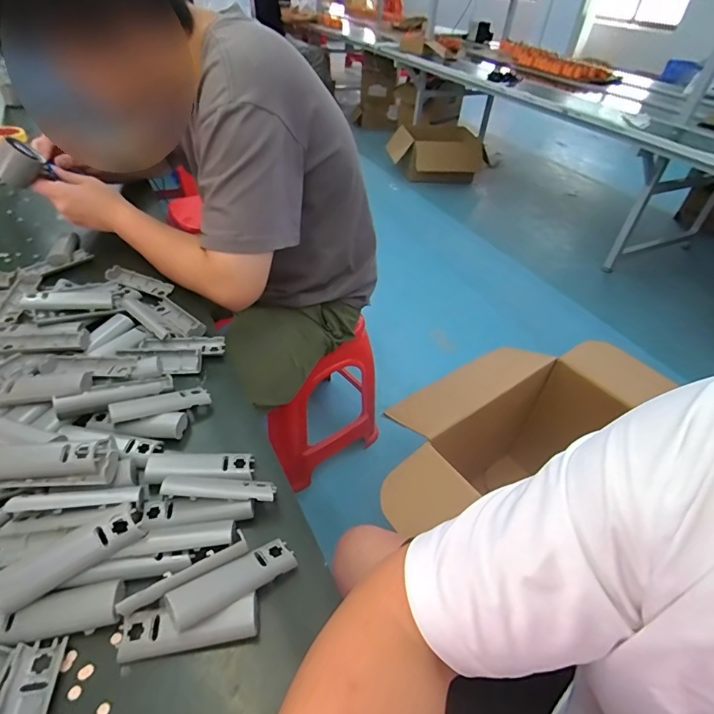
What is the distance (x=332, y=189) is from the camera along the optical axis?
80.6cm

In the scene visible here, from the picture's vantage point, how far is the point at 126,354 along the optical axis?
0.544 m

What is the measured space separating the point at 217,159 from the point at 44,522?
49.3 centimetres

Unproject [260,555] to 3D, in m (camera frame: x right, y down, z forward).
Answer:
(-0.085, 0.175, 0.375)

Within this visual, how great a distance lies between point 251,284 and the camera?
0.669 m

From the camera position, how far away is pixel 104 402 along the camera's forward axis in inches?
18.49

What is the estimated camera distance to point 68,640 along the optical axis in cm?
33.1

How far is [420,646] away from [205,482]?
244 mm

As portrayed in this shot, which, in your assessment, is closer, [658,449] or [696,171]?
[658,449]

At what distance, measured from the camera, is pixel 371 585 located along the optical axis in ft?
0.997

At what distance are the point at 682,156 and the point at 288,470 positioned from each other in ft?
6.412

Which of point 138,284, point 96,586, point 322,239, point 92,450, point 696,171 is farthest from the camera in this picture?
point 696,171

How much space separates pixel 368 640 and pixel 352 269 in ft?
2.421

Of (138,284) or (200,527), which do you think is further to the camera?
(138,284)

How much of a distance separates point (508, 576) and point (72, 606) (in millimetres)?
335

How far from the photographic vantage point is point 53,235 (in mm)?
810

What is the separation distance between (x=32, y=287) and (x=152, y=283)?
16.4 cm

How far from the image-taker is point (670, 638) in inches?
8.30

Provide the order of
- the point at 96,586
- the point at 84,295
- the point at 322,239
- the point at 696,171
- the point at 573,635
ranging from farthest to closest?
the point at 696,171 → the point at 322,239 → the point at 84,295 → the point at 96,586 → the point at 573,635

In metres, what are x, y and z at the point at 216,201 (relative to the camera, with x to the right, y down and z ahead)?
(-0.204, -0.226, 0.619)

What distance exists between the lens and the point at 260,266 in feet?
2.199

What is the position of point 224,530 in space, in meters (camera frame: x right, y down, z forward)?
(-0.120, 0.157, 0.387)

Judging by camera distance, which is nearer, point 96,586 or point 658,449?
point 658,449
